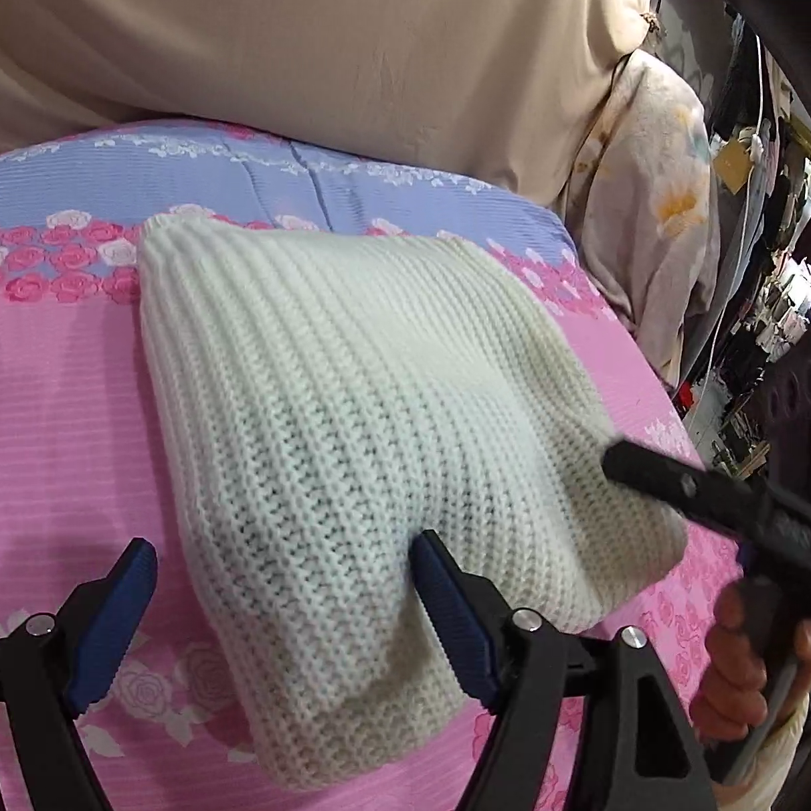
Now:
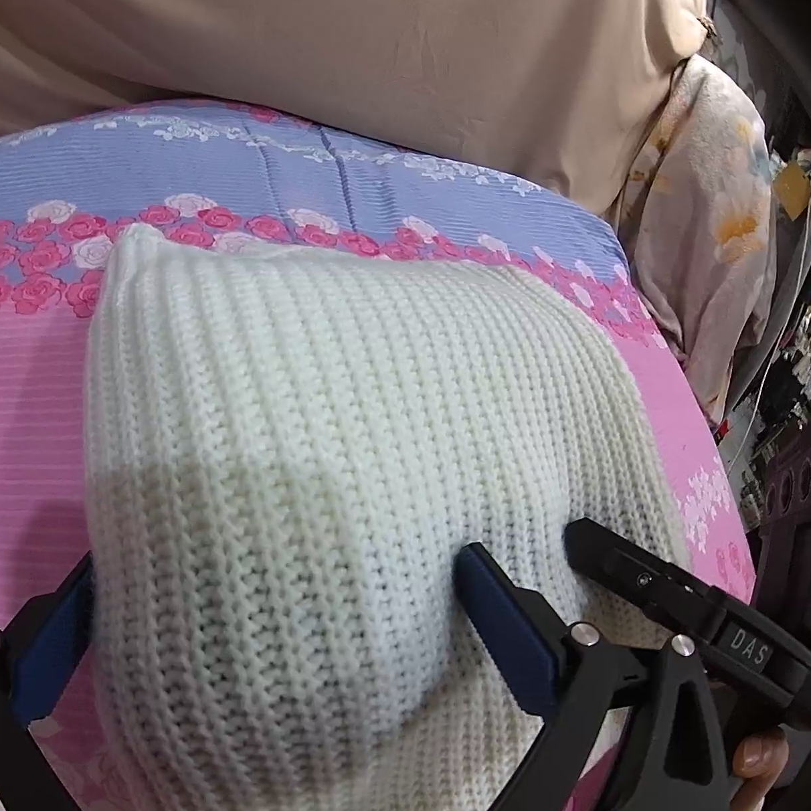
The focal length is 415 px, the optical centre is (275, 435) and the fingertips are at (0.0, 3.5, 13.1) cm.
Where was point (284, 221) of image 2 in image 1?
[274, 225]
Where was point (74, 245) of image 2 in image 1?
[98, 247]
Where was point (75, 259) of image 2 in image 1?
[102, 258]
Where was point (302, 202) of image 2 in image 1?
[286, 209]
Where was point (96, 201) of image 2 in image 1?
[108, 211]
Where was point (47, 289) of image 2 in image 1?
[83, 282]
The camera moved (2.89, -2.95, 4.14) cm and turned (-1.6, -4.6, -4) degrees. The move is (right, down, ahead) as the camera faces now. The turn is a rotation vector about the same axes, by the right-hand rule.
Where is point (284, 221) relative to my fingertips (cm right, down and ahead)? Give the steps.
Match in image 1: (274, 225)
Lens distortion: large, but it has little effect on this depth
Without the rotation = (274, 225) rotated by (1.6, 4.6, 4) degrees = (323, 211)
Parallax in x = 323 - 284 = 39 px
Pixels from centre = 323 - 275 = 48 px
Depth = (focal length * move right - pixels from centre * move ahead) / parallax = (415 * 2.89 - 48 * 4.14) / 39 = (1199.35 - 198.72) / 39 = 1000.63 / 39 = 25.7 cm
Right of the camera ~ 0.7 cm
Down from the camera ~ -14.7 cm
Offset = (right, down, depth) - fingertips = (0.7, -14.7, 25.7) - (0.0, 3.5, 13.1) = (0.7, -18.2, 12.6) cm
Is that point where the fingertips would close? no
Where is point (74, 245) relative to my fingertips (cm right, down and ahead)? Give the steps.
Match in image 1: (98, 247)
Lens distortion: too large to triangulate
Depth by eye ~ 21.1 cm
Right of the camera ~ -12.2 cm
Down from the camera ~ -11.5 cm
Offset = (right, down, depth) - fingertips = (-12.2, -11.5, 21.1) - (0.0, 3.5, 13.1) = (-12.2, -15.0, 8.0) cm
Is that point where the fingertips would close? no
